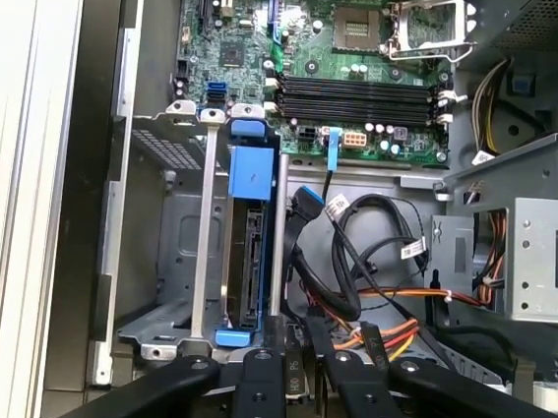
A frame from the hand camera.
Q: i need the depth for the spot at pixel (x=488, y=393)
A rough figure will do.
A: Roughly 10 cm.
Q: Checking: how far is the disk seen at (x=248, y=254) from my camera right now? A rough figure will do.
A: Roughly 20 cm.
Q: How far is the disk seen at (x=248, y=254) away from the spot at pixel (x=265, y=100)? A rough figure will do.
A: Roughly 18 cm.
